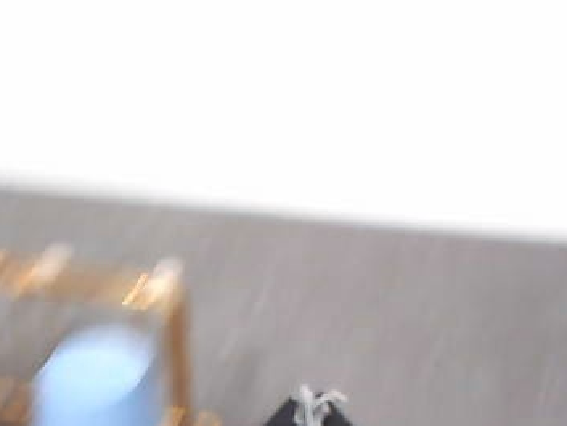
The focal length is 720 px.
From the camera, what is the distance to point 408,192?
840 millimetres

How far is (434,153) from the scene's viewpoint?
81.4 centimetres

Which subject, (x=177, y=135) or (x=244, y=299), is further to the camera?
(x=177, y=135)

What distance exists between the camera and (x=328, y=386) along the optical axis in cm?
59.4

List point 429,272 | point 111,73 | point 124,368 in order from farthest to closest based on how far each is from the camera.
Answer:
point 111,73 > point 429,272 > point 124,368

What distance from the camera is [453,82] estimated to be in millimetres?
775

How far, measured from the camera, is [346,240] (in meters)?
0.81

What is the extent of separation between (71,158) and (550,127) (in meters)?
0.55

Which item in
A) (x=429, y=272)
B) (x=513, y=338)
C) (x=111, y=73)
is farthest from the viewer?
(x=111, y=73)

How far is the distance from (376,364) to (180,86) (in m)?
0.39

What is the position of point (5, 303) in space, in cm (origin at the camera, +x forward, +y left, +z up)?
(68.9, 26.0, -8.5)

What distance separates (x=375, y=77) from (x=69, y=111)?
1.152 ft

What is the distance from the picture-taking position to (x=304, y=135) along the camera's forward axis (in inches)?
32.59

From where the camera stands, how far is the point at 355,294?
712 millimetres

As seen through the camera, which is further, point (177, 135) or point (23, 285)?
point (177, 135)

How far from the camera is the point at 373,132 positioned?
814mm

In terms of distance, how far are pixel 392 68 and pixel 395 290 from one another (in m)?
0.24

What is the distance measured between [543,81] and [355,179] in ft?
0.74

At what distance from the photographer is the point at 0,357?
0.62 meters

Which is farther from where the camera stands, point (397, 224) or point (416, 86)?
point (397, 224)

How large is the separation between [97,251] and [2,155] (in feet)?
0.71

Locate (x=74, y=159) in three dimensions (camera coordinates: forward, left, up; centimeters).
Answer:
(88.5, 24.8, 6.2)

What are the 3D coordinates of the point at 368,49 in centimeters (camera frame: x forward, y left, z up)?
(77.2, -8.9, 17.1)
